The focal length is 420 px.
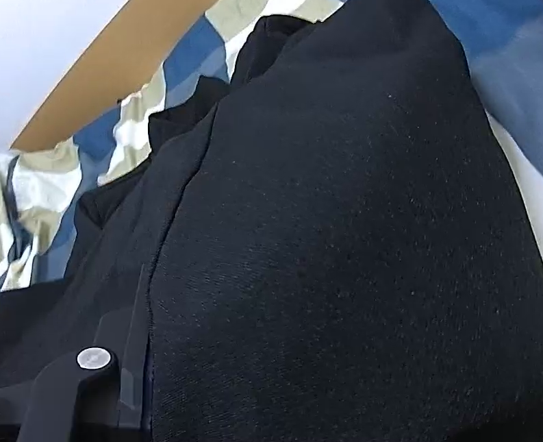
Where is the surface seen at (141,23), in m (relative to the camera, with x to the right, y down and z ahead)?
(-0.311, -0.490, 0.926)

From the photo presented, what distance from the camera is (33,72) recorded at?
3.384ft

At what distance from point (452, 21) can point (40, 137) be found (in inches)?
49.48

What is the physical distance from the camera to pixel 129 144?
2.433ft

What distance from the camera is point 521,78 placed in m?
0.192

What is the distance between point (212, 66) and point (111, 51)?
1.525 ft

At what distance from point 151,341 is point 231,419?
2.3 centimetres

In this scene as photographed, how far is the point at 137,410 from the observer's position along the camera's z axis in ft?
0.227

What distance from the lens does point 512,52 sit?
205mm

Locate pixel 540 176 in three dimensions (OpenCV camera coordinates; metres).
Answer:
(0.122, -0.015, 0.160)

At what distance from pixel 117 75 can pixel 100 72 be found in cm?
4.9

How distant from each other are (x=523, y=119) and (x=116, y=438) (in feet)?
0.690

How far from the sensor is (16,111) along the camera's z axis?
1.122 metres

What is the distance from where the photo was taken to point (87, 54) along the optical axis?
98.4cm

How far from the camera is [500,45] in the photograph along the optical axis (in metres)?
0.215

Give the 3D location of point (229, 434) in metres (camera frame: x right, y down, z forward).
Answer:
(-0.006, 0.039, 0.070)

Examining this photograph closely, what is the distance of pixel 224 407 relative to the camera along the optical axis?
73mm

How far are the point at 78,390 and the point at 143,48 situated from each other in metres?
1.059
